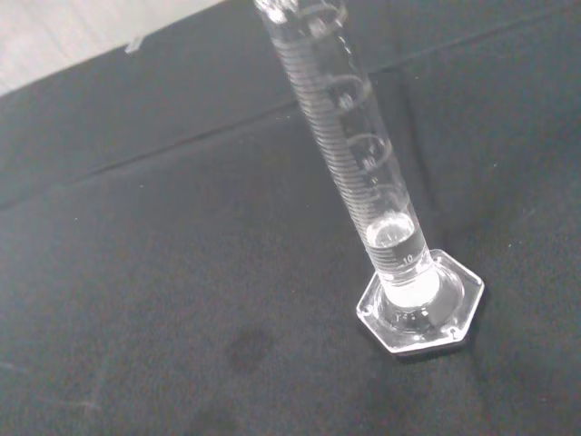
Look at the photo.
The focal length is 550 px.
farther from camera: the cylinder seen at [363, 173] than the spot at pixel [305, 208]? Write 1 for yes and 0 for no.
0
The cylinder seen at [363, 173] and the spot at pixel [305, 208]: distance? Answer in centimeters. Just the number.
15.5
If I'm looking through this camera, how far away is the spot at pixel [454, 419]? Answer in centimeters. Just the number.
23.1
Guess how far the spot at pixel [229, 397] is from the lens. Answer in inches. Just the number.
11.1
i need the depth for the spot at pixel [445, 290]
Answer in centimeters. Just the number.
26.8
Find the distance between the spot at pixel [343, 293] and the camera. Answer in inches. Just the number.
11.9
